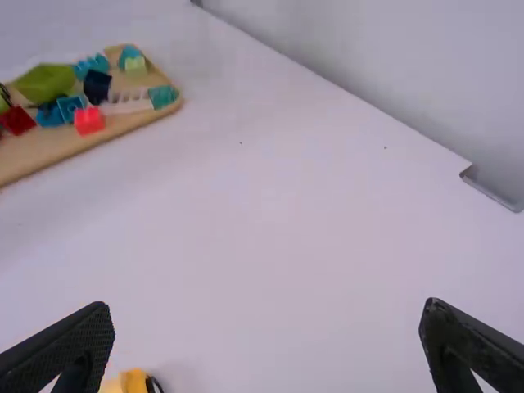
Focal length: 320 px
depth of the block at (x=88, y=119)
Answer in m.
Looks like 0.432 meters.
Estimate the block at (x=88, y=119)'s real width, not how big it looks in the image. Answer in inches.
It's about 1.4 inches across.
